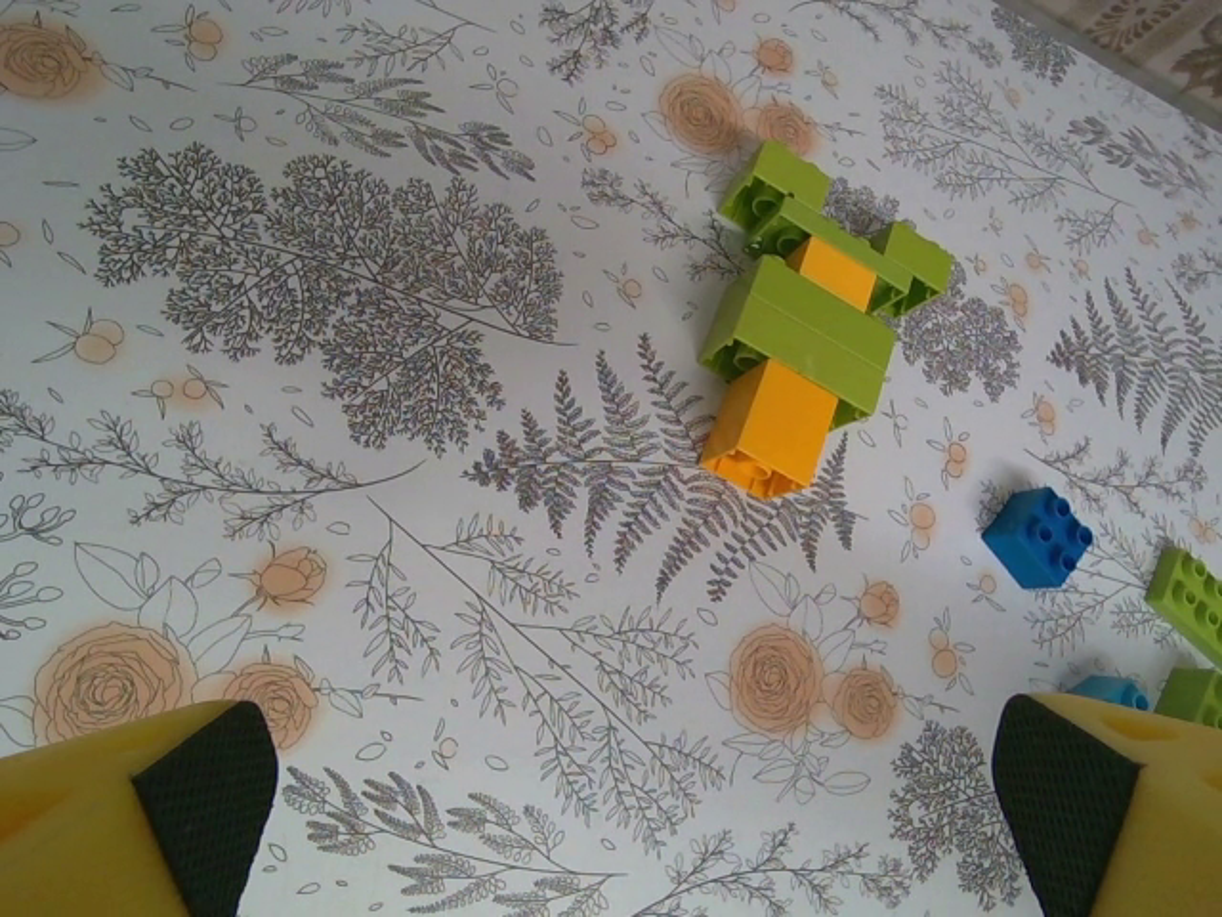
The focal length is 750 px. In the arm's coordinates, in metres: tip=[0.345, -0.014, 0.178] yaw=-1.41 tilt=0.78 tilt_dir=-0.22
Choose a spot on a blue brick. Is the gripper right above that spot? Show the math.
Blue brick: at (1037, 535)
Spot straight below the gripper: (457, 685)
Gap right in the image ≈ 0.234 m
Gap up in the image ≈ 0.054 m
Image right, in the arm's axes = (cos(yaw), sin(yaw)) = (cos(-1.41), sin(-1.41)) = (0.160, -0.987)
Image up, in the arm's axes = (-sin(yaw), cos(yaw)) = (0.987, 0.160)
Move = gap right × image right + gap up × image up = 0.234 × (0.160, -0.987) + 0.054 × (0.987, 0.160) = (0.091, -0.222) m
New position = tip + move = (0.345, -0.014) + (0.091, -0.222) = (0.436, -0.236) m
Distance to move = √(0.091² + (-0.222)²) = 0.240 m
Lined up (within 0.02 m)? 0.240 ≥ 0.02, so no
